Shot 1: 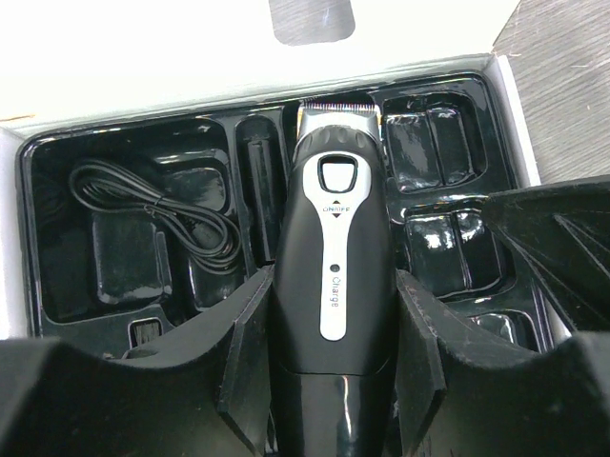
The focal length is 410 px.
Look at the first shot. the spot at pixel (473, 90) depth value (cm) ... 22.0
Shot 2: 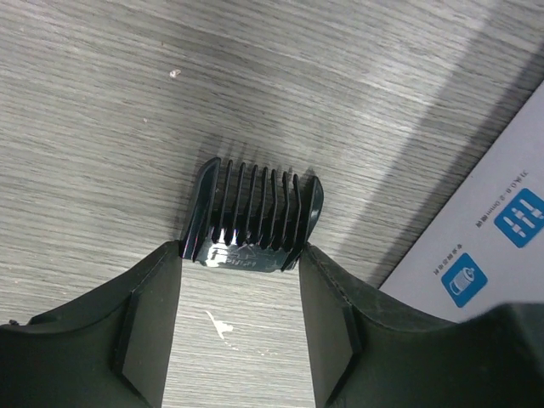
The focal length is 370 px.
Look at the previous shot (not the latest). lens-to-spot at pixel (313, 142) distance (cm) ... 15.6
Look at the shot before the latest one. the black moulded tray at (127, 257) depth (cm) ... 24.0
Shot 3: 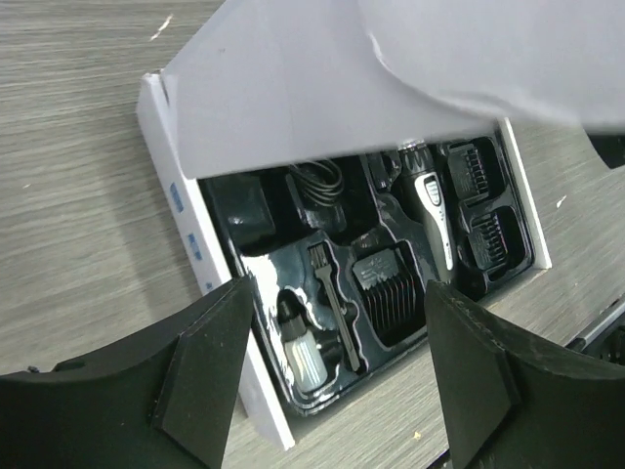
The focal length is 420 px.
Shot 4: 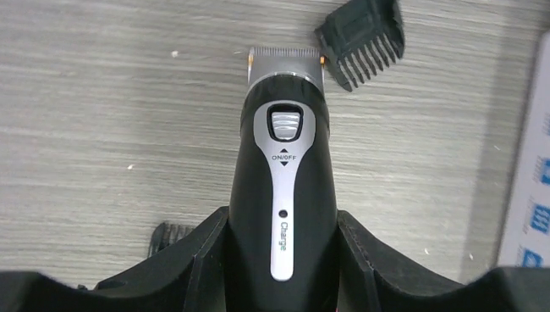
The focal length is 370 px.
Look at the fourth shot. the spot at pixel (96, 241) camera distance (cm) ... 22.9
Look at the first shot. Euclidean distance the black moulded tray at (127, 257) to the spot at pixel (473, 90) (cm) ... 21.5
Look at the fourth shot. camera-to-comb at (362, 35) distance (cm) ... 21.2
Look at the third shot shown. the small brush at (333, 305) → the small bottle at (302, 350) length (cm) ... 3.2
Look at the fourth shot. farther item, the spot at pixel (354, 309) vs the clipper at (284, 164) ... clipper at (284, 164)
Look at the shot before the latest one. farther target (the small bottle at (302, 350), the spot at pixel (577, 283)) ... spot at pixel (577, 283)
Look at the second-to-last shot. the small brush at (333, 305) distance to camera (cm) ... 25.5
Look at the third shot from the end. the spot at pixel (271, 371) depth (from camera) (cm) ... 21.7
